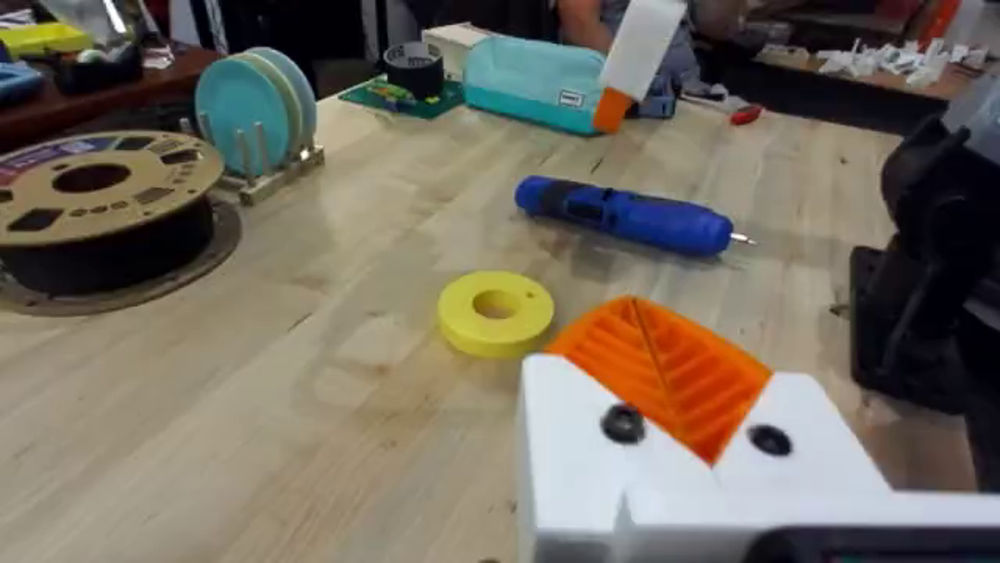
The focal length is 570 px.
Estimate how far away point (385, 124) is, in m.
0.765
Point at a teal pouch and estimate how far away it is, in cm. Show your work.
Location: (528, 78)
Edge pixels: (528, 119), (539, 42)
Apparent size = sqrt((539 - 528)^2 + (119 - 42)^2) = 78 px
Physical size: about 10.2 cm
Distance from the camera = focal length * physical size / apparent size = 570 * 10.2 / 78 = 74.5 cm
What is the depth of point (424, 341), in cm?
41.9
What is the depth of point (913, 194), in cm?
35.1
